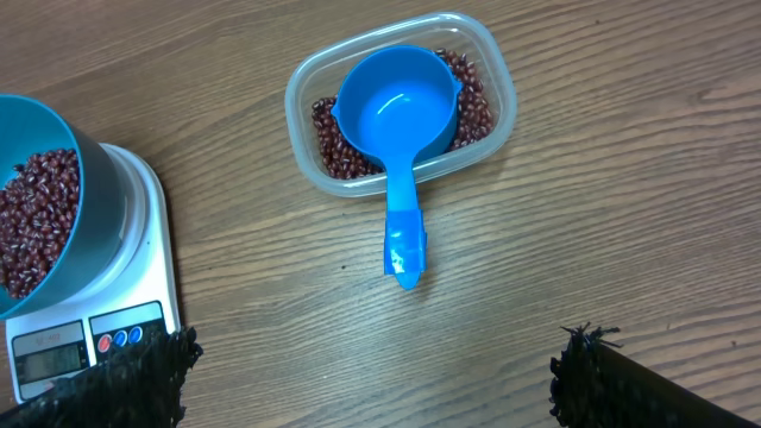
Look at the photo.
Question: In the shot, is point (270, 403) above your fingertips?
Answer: no

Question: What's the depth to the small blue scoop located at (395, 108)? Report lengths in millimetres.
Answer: around 316 mm

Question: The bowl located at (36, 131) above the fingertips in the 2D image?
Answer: yes

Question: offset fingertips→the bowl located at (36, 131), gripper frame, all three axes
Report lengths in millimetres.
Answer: left: 283 mm / up: 1 mm / forward: 241 mm

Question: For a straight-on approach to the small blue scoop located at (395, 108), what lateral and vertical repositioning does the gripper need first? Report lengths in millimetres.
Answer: right: 13 mm / up: 17 mm

